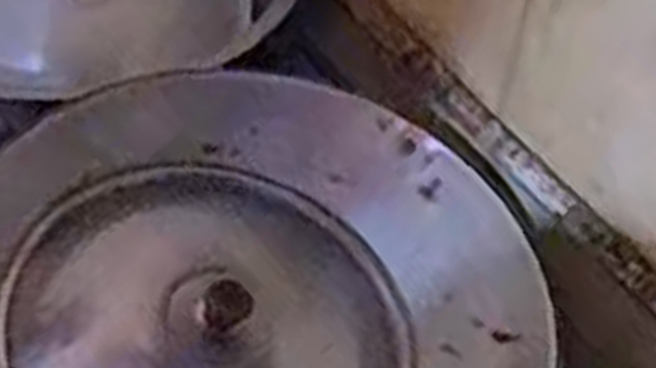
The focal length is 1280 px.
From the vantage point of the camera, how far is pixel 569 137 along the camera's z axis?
88.2cm

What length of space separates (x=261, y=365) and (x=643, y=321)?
250mm

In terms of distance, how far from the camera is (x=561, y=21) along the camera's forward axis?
34.00 inches

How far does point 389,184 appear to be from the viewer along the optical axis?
89.4 cm

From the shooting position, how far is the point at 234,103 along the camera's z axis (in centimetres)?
90.9

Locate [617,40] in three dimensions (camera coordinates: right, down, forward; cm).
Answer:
(18.3, -9.1, 81.8)

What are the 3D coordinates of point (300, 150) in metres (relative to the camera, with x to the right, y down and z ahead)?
(-0.019, -0.023, 0.901)

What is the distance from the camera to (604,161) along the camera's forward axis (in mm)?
851

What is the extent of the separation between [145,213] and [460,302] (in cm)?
22.2

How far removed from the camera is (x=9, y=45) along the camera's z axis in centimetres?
102.9

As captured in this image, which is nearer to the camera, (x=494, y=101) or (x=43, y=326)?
(x=43, y=326)

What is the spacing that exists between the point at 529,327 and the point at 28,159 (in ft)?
1.140

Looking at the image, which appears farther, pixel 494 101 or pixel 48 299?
pixel 494 101

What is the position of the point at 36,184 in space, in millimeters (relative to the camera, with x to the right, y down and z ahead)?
(-196, 1, 859)

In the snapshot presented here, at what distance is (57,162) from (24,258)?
7.1 centimetres

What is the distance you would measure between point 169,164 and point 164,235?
0.199ft

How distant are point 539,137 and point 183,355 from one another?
0.970ft

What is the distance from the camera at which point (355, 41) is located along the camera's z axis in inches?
38.25

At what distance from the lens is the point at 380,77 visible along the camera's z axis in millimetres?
979

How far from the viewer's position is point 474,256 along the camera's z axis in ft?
2.830
